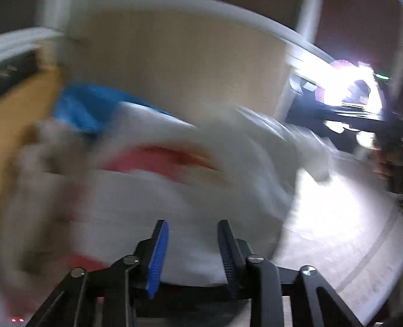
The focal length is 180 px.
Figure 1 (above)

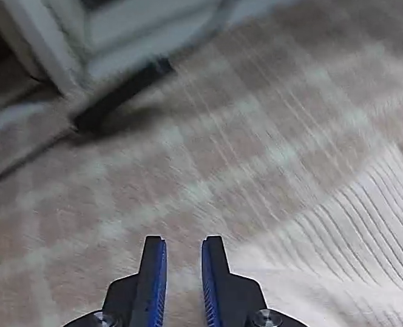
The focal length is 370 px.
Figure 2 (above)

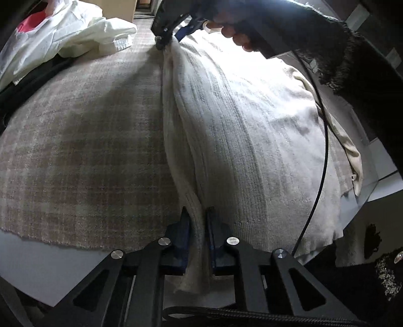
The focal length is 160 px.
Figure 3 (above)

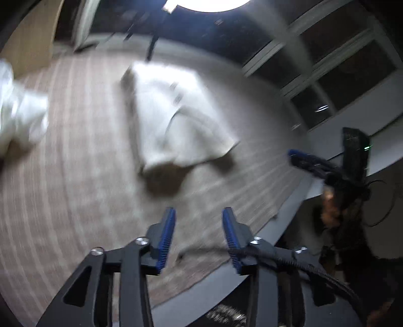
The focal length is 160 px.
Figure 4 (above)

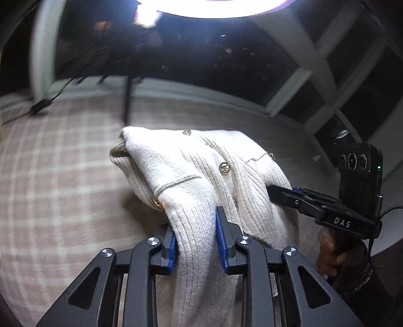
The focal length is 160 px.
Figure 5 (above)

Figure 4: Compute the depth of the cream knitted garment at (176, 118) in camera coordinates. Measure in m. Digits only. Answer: 0.281
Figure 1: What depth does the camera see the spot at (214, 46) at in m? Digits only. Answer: 0.347
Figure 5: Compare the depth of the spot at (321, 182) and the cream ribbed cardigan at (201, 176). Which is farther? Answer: spot at (321, 182)
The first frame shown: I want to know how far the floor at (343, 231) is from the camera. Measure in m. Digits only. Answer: 0.424
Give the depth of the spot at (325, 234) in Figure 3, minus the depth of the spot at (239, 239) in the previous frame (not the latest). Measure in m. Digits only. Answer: 0.083
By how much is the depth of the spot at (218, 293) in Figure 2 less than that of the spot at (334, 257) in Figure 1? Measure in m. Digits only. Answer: 0.260
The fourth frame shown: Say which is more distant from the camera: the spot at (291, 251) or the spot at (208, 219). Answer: spot at (208, 219)
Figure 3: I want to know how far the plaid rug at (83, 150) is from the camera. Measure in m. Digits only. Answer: 0.122
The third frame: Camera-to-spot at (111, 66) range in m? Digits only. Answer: 0.171
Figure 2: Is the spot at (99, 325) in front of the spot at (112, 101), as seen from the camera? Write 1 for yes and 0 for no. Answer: 1
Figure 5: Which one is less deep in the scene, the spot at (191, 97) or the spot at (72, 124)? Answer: spot at (72, 124)
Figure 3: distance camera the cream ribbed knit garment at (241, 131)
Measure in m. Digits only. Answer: 0.169
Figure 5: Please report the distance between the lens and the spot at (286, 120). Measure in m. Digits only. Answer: 0.820
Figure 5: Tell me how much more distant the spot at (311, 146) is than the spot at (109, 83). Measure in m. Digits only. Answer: 0.552
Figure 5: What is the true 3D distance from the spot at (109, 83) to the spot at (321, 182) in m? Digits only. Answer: 0.919
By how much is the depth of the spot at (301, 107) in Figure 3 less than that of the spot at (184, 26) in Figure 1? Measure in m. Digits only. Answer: 0.043
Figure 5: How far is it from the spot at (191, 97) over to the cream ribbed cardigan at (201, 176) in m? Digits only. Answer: 0.366
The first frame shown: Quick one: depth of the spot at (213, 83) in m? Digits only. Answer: 0.399
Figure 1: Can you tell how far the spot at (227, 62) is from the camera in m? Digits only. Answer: 0.385
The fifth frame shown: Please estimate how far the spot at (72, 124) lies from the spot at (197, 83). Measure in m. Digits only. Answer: 0.373
